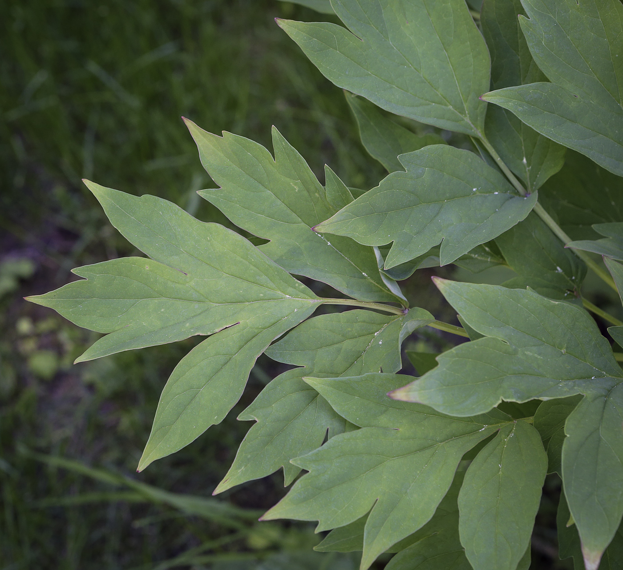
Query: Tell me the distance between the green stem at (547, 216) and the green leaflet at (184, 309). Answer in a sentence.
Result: Measured in 3D, the distance from the green stem at (547, 216) to the green leaflet at (184, 309) is 13.4cm.
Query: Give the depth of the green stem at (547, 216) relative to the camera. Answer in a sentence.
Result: The green stem at (547, 216) lies at roughly 27.7cm from the camera.
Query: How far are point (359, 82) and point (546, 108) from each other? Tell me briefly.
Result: Straight-line distance, point (359, 82) to point (546, 108): 6.4cm.
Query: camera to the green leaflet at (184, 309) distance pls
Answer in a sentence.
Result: The camera is separated from the green leaflet at (184, 309) by 26.3cm.
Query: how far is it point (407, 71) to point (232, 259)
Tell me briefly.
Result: distance from point (407, 71) to point (232, 259) is roughly 9.1cm
